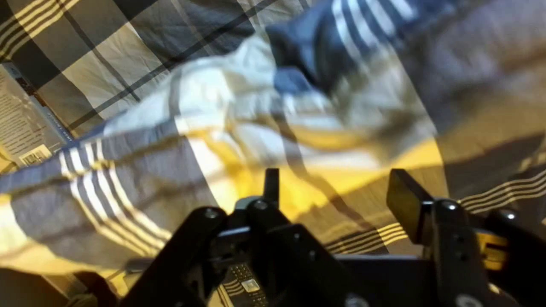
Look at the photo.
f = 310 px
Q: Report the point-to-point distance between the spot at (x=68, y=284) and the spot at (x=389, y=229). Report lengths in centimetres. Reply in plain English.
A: I'd say 186.5 centimetres.
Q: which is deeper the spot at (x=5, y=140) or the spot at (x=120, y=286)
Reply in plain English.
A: The farther one is the spot at (x=120, y=286).
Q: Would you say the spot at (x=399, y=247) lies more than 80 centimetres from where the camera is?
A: no
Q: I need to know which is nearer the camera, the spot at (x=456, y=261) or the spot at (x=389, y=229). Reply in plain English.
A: It's the spot at (x=456, y=261).
